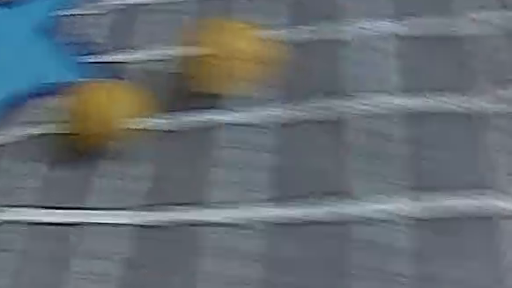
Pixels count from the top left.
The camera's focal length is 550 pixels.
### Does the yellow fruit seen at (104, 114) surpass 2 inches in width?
nope

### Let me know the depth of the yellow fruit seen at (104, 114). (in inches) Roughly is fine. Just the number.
7

